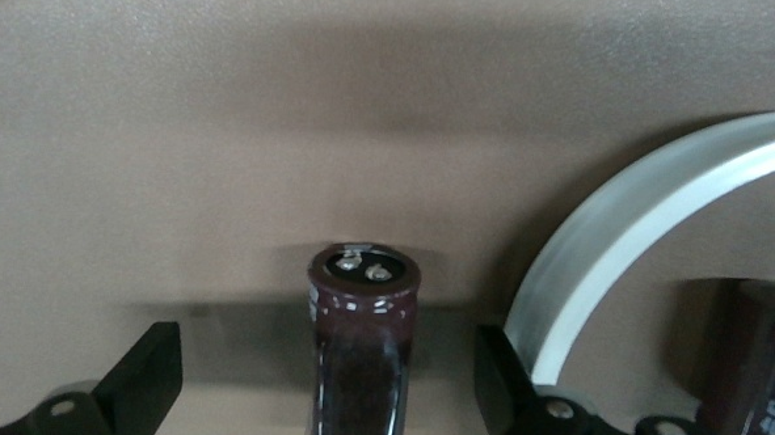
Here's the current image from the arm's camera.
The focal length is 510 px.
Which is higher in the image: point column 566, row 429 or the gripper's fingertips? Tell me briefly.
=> In the image, the gripper's fingertips appear higher than point column 566, row 429.
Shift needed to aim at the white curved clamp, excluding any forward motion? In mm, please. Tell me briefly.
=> That's 94mm right and 65mm up.
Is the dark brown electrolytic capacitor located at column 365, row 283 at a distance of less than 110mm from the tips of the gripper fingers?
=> Yes.
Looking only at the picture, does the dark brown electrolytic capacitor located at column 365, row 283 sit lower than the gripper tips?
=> No.
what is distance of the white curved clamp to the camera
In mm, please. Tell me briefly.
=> Roughly 123mm from the viewpoint.
